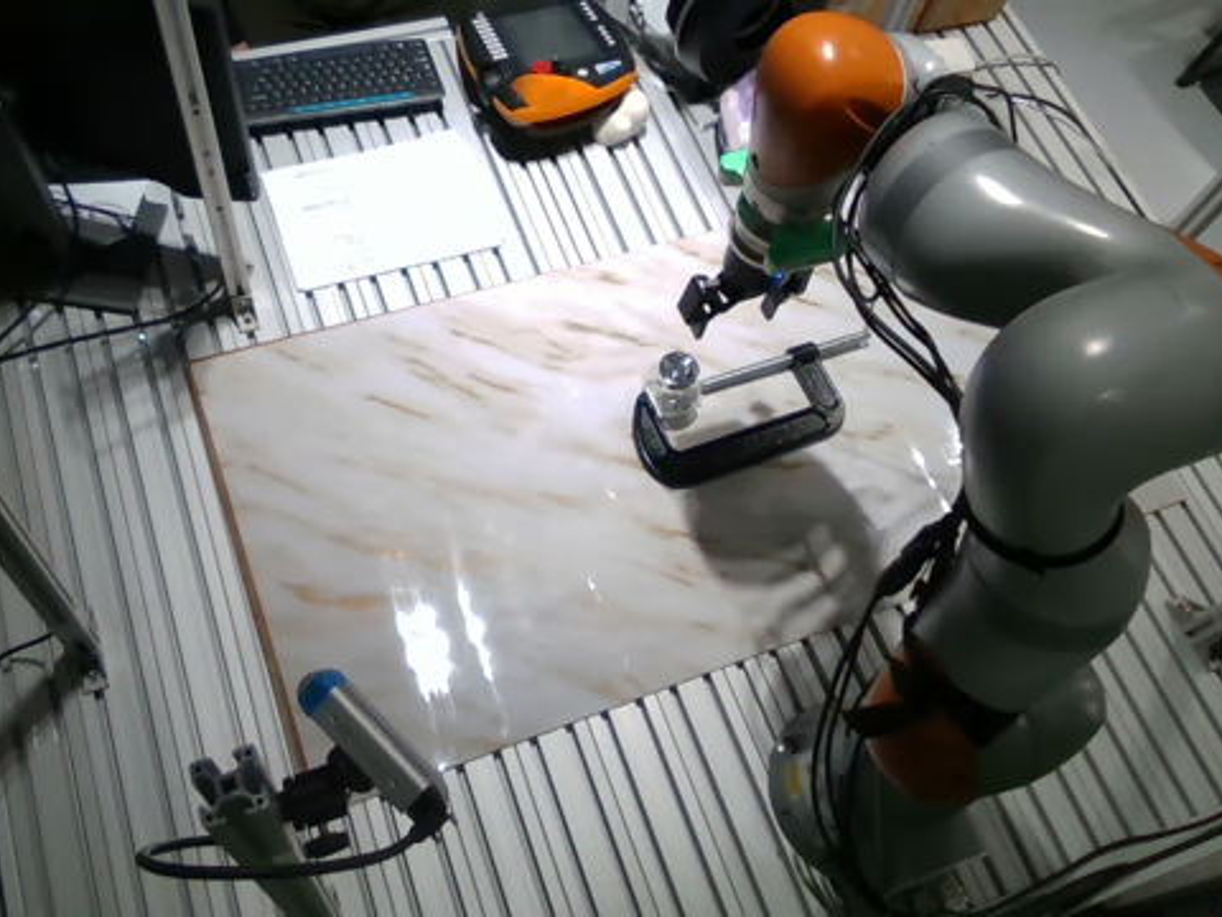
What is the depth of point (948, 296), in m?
0.862
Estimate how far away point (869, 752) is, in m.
0.995
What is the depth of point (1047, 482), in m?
0.737
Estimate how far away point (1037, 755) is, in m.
0.965
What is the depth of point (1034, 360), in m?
0.722
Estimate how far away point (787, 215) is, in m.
1.105
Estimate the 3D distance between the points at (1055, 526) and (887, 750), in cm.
29.4
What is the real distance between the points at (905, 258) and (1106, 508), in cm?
23.5
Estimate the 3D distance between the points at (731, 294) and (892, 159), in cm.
39.1
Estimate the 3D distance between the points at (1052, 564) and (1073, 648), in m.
0.101
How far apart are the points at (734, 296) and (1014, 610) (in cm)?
51.6
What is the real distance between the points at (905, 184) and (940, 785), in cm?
49.2
